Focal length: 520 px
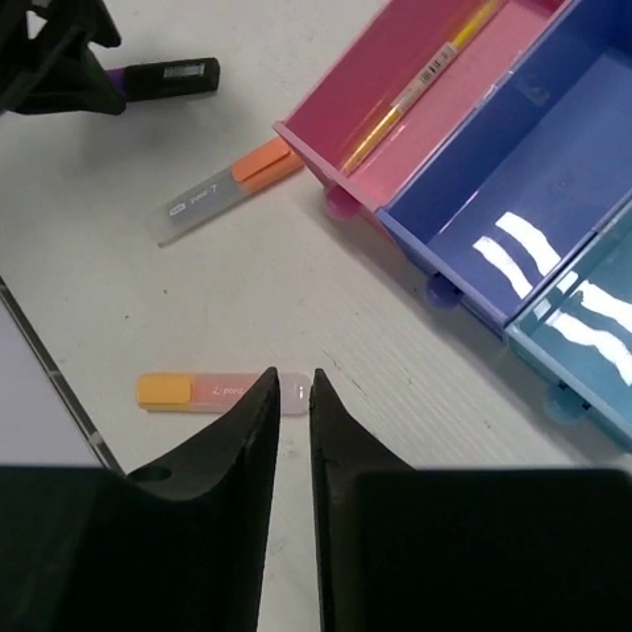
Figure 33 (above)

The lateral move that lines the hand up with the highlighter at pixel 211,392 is 5.8cm left.
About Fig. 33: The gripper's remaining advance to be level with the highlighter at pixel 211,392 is 8.3cm.
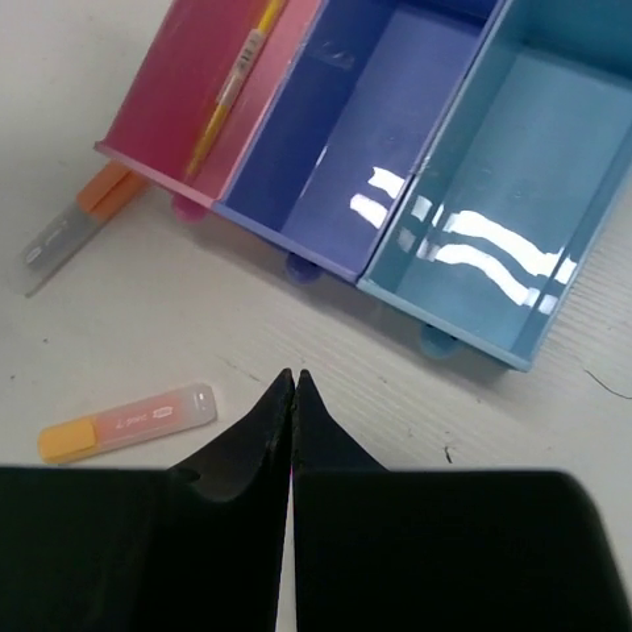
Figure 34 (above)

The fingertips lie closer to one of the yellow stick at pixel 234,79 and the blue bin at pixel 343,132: the blue bin.
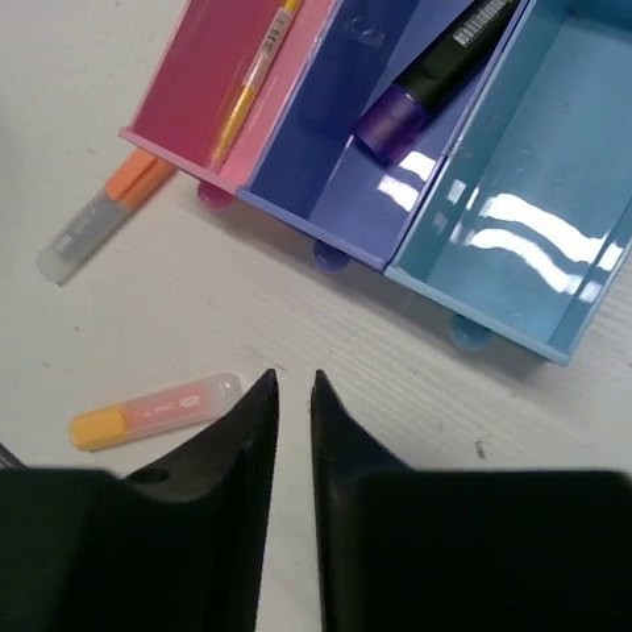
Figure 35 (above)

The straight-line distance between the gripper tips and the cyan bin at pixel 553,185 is 17.9cm.
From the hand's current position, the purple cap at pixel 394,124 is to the right.
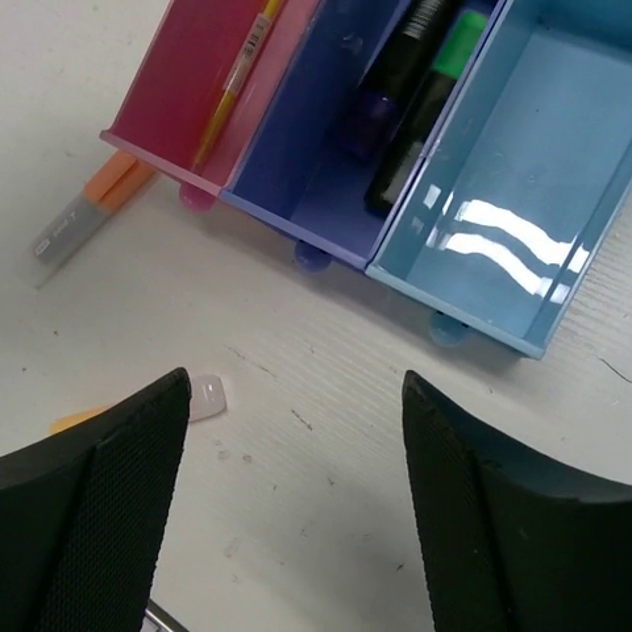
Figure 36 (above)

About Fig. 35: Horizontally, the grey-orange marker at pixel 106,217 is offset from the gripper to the left.
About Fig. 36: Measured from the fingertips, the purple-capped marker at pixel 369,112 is 17.6cm away.
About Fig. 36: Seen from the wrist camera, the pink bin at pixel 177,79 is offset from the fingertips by 6.8cm left.
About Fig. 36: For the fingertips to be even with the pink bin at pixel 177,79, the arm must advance 18.9cm.
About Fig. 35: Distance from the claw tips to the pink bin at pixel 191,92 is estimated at 19.3cm.
